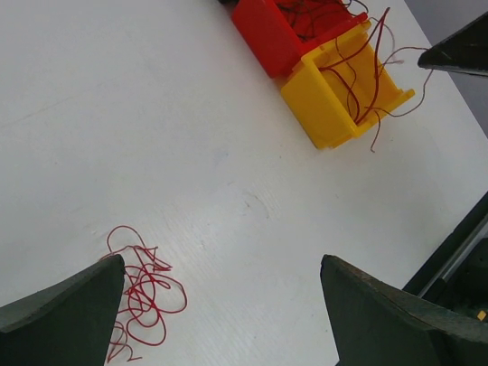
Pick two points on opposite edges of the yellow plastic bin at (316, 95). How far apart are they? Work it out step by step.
Physical span ≈ 11.7 cm
Edges: (318, 47), (370, 128)
Span in pixels = sqrt((370 - 318)^2 + (128 - 47)^2) = 96 px
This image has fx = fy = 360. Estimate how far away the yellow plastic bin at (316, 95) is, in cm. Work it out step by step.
Depth = focal length * physical span / span in pixels = 360 * 11.7 / 96 = 43.9 cm
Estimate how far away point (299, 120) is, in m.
0.494
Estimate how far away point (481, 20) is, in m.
0.330
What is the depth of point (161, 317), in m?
0.377
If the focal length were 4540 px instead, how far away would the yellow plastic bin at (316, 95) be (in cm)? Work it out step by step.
Depth = focal length * physical span / span in pixels = 4540 * 11.7 / 96 = 553.3 cm
